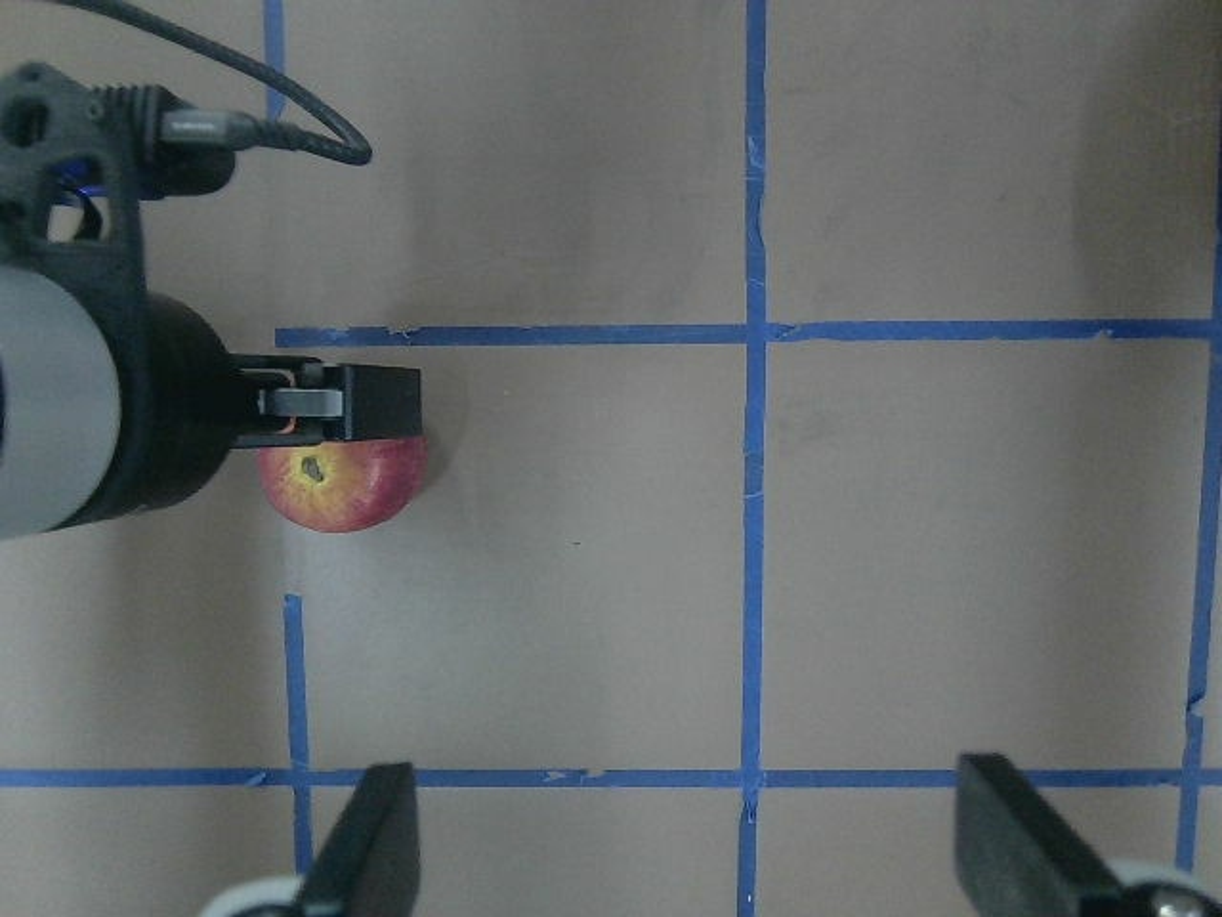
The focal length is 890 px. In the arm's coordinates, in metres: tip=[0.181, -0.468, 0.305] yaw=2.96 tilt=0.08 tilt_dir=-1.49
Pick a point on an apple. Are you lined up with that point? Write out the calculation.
Apple: pixel (329, 486)
Spot straight below the gripper: (652, 546)
Error right in the image: about -0.147 m
Error up in the image: about 0.040 m
Image right, in the arm's axes = (cos(yaw), sin(yaw)) = (cos(2.96), sin(2.96)) = (-0.984, 0.181)
Image up, in the arm's axes = (-sin(yaw), cos(yaw)) = (-0.181, -0.984)
Move = error right * image right + error up * image up = -0.147 * (-0.984, 0.181) + 0.040 * (-0.181, -0.984) = (0.137, -0.066) m
New position = tip + move = (0.181, -0.468) + (0.137, -0.066) = (0.318, -0.534) m
Length of the move = sqrt(0.137^2 + (-0.066)^2) = 0.152 m
Lined up (within 0.02 m)? 0.152 >= 0.02, so no
